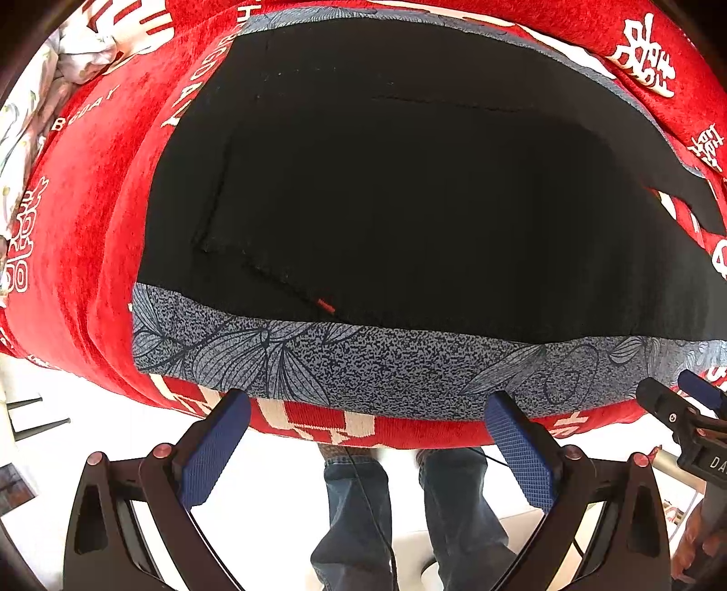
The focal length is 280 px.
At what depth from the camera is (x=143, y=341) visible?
159 mm

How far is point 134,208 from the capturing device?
0.164 metres

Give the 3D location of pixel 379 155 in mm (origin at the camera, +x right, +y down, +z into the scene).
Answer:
(8, -90, 146)

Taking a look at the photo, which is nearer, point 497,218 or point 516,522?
point 497,218

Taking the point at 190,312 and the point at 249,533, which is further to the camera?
the point at 249,533

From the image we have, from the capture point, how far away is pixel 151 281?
157 mm

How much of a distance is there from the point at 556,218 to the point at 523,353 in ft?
0.270

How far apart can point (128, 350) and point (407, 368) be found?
0.209 m

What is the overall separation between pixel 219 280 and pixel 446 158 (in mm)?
155

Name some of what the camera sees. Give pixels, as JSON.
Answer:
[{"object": "red blanket", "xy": [87, 218]}]

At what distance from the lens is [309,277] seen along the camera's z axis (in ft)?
0.497

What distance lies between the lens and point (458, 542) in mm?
301

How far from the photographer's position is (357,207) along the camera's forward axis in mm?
147

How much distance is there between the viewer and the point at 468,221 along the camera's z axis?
0.474 ft

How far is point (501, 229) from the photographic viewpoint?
13.7 centimetres

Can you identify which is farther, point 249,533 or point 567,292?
point 249,533

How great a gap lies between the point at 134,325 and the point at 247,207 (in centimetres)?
12.7

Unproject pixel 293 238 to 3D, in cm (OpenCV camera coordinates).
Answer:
(-4.0, -4.0, 15.1)
